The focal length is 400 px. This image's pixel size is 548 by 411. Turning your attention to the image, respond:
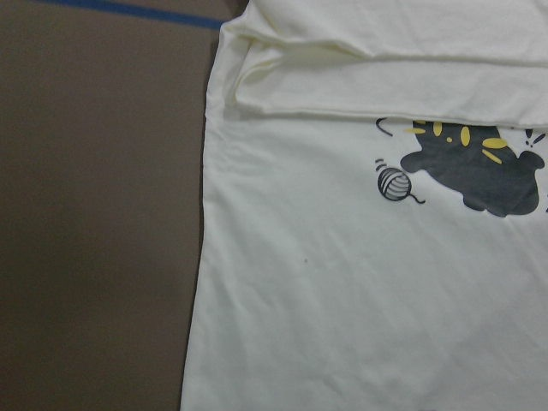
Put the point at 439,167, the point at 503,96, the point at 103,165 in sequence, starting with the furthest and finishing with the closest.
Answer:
the point at 503,96 > the point at 439,167 > the point at 103,165

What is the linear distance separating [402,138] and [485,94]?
0.099 m

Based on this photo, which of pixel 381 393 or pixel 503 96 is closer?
pixel 381 393

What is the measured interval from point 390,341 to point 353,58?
22.1 cm

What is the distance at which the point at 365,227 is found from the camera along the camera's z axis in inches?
11.86

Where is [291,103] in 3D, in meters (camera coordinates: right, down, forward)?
(0.013, -0.079, 0.300)

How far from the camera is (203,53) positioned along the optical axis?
291mm

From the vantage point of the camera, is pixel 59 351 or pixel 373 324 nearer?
pixel 59 351

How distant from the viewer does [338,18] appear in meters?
0.324

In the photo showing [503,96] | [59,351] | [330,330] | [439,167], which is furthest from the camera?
[503,96]

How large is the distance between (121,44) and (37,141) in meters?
0.088

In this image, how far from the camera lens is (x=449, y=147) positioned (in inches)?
13.18

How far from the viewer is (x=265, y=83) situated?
0.298 meters

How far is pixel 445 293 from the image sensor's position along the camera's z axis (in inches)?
12.26

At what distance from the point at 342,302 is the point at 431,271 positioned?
0.079 meters

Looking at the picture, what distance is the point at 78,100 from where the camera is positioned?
26.3 cm

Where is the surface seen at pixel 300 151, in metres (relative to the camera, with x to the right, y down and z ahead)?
(0.020, -0.042, 0.296)

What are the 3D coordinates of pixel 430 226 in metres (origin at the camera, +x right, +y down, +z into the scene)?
(0.124, 0.015, 0.317)

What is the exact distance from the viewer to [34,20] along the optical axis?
263 millimetres

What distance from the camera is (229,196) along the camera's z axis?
10.94 inches

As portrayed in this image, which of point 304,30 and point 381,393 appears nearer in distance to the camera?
point 381,393

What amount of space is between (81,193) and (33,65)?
90mm

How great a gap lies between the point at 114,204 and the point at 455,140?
274 millimetres
